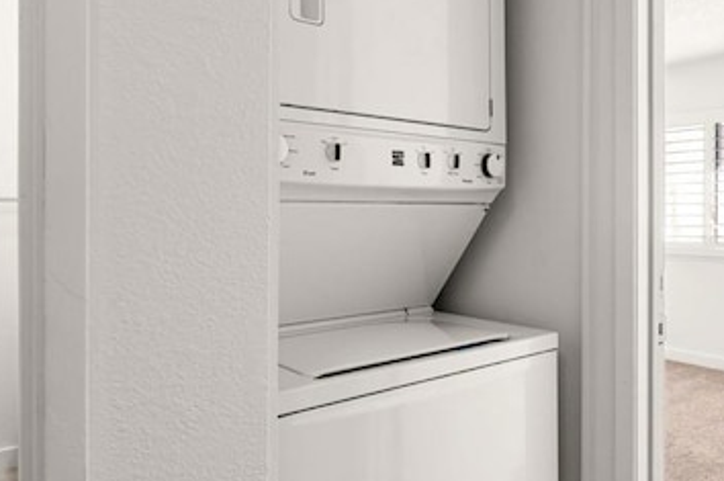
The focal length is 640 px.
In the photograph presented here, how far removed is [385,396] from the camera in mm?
1157

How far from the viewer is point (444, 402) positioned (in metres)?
1.24

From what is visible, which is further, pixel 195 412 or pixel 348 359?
pixel 348 359

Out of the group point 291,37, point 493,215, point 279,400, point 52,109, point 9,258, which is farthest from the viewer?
point 9,258

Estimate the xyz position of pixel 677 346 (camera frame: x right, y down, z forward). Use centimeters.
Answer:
(262, 88, 513)

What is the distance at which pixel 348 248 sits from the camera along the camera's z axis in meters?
1.48

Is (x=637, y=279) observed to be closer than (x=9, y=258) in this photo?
Yes

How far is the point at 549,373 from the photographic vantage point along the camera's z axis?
4.78 ft

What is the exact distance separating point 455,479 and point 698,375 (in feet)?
13.7

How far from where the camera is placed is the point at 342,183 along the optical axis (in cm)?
131

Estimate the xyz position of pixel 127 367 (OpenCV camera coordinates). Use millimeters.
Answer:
(-284, 154, 815)

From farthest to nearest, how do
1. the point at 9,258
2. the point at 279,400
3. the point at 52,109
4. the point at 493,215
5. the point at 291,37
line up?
the point at 9,258 > the point at 493,215 > the point at 291,37 > the point at 279,400 > the point at 52,109

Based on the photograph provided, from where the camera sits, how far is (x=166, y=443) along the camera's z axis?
85cm

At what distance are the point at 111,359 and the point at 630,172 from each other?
1.09m

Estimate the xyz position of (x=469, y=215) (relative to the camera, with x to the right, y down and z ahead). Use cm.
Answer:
(29, -7, 166)

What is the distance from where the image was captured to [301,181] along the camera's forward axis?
126 cm

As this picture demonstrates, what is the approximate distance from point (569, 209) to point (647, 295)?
0.88ft

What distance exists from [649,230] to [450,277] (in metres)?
0.62

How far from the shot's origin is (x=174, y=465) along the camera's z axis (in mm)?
853

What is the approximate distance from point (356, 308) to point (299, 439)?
61cm

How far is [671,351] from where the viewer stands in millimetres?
5165

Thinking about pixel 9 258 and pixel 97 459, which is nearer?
pixel 97 459

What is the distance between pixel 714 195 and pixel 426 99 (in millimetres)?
4377
